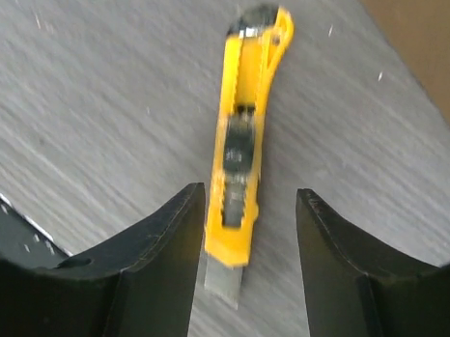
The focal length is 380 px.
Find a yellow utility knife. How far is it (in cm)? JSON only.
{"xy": [259, 38], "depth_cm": 18.5}
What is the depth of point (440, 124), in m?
0.193
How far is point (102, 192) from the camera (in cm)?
19.2
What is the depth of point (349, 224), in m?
0.106
